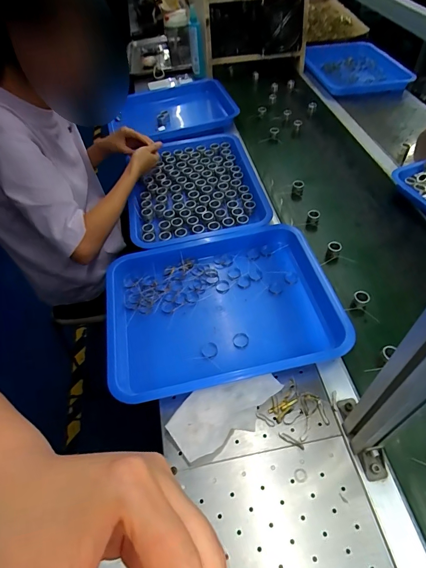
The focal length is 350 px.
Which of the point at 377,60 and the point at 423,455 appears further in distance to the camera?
the point at 377,60

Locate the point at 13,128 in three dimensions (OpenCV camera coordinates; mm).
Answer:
(-333, -259, 575)

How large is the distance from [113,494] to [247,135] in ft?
3.22

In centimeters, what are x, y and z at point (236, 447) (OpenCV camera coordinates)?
(3.1, 22.2, 46.7)

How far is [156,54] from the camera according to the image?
4.261 feet

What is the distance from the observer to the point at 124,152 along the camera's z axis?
806mm

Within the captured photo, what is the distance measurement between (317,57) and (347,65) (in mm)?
119

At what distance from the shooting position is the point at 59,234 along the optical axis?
23.64 inches

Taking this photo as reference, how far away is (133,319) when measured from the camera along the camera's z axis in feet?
1.99

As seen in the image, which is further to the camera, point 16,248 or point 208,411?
point 16,248

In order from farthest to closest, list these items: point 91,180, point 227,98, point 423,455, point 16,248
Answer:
point 227,98, point 91,180, point 16,248, point 423,455

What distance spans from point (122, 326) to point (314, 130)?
0.74m

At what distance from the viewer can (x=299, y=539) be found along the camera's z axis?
405mm

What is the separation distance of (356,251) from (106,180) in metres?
0.64

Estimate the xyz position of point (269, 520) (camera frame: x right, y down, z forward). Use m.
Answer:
(0.069, 0.287, 0.418)

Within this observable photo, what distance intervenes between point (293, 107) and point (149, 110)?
45.3 centimetres

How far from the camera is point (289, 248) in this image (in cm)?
67.5

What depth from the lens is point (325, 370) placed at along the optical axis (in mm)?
522

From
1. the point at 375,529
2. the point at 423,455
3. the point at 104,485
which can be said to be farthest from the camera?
the point at 423,455

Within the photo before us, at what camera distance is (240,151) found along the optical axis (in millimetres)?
845

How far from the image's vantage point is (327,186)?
798 mm

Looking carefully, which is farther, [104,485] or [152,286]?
[152,286]

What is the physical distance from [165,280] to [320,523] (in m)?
0.43
